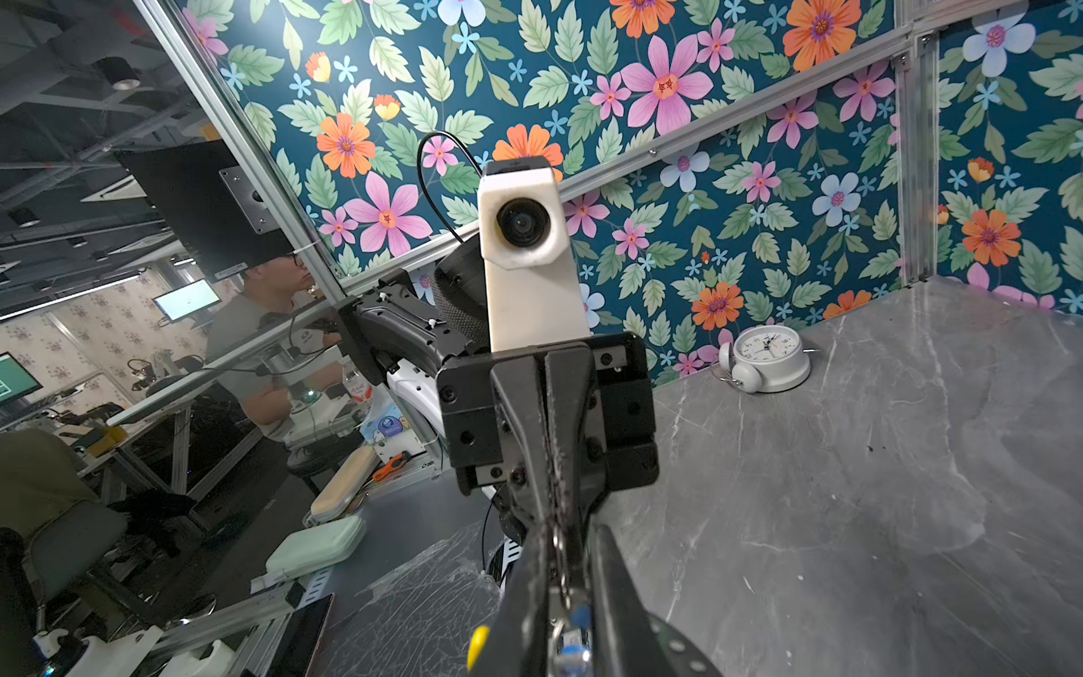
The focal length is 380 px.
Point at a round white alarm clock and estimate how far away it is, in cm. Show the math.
Position in the image: (765, 358)
Edges: (762, 325), (762, 391)
Size in pixels = 391 − 325 = 66 px
Actual size ≈ 11.7 cm
Depth = focal length × actual size ÷ size in pixels = 380 × 11.7 ÷ 66 = 67.4 cm
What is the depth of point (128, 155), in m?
0.595
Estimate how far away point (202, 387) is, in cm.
71.0
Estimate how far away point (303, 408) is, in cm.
119.9
